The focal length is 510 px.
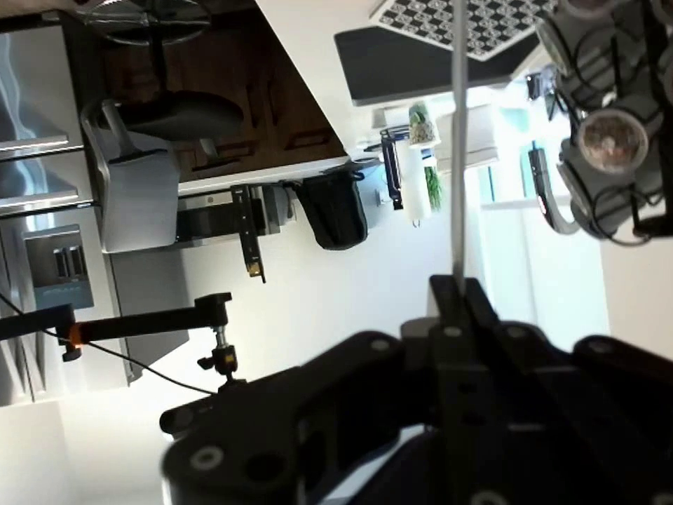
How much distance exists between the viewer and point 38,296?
2752mm

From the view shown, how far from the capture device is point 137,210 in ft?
7.79

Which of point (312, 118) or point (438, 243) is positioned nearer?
point (312, 118)

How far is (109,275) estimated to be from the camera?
2.70m

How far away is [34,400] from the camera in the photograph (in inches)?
110.47

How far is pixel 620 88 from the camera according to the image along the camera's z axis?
0.41 m

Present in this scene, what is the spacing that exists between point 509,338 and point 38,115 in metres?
3.02

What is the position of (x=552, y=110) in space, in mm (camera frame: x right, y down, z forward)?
(488, -321, 1141)

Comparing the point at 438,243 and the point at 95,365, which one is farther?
the point at 438,243

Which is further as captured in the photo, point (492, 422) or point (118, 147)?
point (118, 147)

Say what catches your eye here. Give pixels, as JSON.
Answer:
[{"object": "stick", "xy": [460, 140]}]

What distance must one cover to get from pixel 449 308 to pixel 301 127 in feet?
9.14

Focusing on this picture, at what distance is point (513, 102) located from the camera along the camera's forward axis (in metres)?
1.53

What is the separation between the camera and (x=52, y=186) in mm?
2666

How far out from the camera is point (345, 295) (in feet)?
11.28

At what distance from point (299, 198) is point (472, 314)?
3.25 meters

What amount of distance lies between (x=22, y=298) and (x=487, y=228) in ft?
8.23

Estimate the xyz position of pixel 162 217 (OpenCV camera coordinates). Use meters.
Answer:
(-0.842, -0.169, 2.549)
